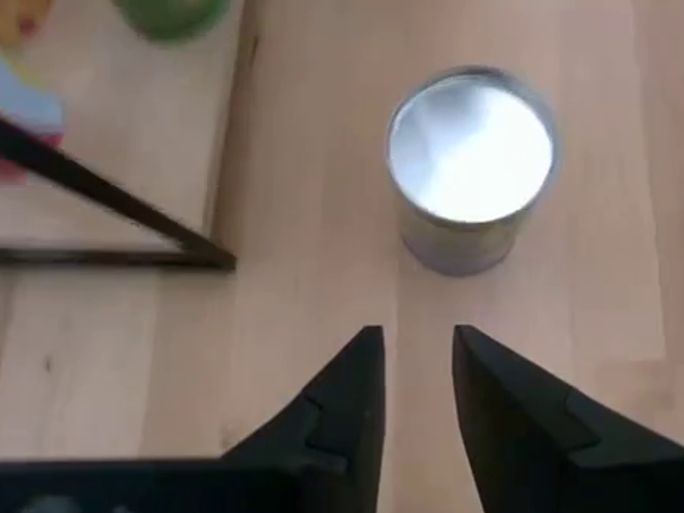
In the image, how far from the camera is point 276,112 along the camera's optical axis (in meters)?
0.326

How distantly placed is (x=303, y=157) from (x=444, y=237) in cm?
13.0

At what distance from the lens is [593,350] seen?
0.258 meters

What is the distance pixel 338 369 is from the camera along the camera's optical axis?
81mm

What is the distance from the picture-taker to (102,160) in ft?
0.935

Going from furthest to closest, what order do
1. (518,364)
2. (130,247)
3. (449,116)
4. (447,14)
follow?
(447,14) → (130,247) → (449,116) → (518,364)

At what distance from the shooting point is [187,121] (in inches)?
11.12

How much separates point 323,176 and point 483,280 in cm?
11.2

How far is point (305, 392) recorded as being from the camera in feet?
0.240

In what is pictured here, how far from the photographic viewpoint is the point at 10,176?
291 mm

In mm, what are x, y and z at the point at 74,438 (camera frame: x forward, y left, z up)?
(296, 150, -103)

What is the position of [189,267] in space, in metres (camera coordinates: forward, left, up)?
(0.310, 0.090, -0.007)

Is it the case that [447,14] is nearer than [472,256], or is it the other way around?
[472,256]

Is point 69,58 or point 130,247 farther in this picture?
point 69,58

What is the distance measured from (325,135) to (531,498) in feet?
0.897

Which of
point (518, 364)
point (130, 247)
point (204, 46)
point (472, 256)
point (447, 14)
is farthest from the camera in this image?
point (447, 14)

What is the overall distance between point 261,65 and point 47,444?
0.260 meters

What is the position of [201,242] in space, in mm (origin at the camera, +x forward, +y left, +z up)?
(258, 68, 7)

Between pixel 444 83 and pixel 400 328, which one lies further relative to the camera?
pixel 400 328

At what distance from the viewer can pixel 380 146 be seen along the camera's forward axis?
0.308m

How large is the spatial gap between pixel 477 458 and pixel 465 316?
191mm

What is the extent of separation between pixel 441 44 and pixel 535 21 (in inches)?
2.35

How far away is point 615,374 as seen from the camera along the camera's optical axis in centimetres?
25.4
